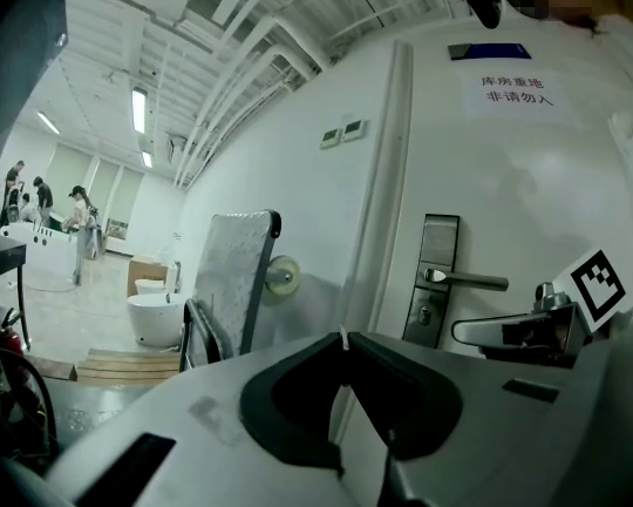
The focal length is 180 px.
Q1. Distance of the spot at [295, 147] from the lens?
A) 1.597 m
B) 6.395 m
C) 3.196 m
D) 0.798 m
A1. D

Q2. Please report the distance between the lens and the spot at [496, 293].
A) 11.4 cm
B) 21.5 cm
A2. B

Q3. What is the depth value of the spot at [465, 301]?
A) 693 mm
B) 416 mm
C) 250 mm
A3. C

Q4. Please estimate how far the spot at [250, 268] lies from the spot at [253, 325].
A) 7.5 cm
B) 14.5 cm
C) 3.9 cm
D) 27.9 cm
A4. B

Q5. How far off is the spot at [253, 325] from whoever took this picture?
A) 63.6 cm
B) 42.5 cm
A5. B

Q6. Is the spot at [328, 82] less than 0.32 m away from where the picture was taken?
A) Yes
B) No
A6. B

